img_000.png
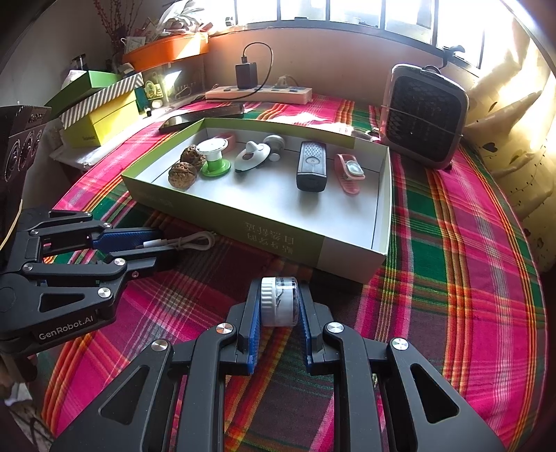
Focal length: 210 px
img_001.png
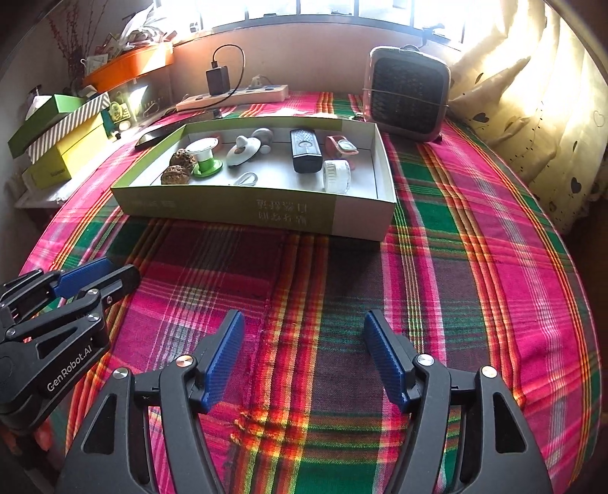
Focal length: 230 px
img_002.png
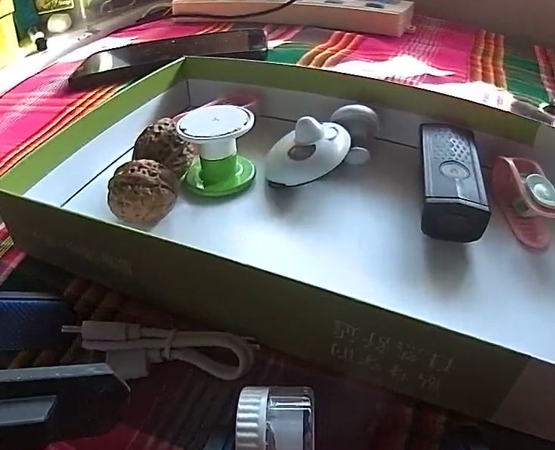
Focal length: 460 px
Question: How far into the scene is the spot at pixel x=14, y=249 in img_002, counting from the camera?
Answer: 19.4cm

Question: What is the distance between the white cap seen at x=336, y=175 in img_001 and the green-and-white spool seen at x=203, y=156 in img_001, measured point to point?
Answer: 13.0cm

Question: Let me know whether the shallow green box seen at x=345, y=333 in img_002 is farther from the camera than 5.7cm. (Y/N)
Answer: Y

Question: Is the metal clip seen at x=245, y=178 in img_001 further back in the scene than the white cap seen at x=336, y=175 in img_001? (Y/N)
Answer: Y

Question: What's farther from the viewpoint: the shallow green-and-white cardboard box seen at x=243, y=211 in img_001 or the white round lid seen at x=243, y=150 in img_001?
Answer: the white round lid

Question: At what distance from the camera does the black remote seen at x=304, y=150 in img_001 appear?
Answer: 19.5cm

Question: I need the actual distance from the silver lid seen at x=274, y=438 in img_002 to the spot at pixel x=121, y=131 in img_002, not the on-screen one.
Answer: 18.7cm

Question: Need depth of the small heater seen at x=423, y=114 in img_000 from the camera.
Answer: 18.8cm

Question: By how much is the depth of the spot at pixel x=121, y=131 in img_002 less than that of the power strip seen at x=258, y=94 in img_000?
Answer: 16.2cm

